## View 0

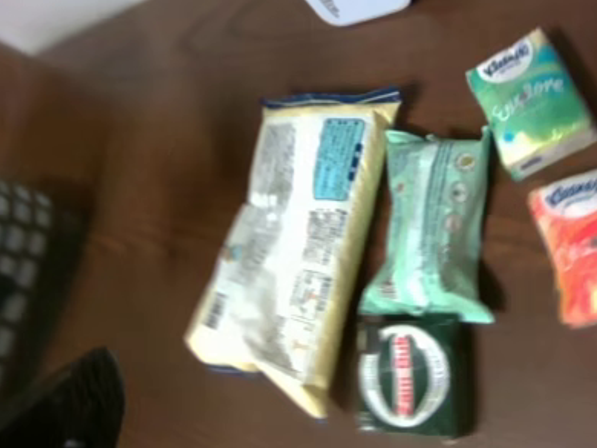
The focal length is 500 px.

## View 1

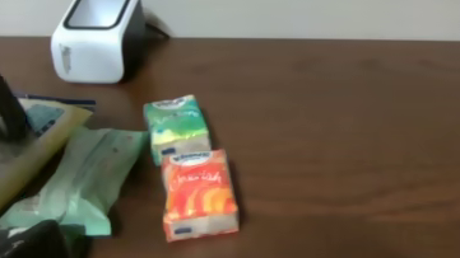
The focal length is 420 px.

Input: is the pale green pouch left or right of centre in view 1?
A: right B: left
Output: B
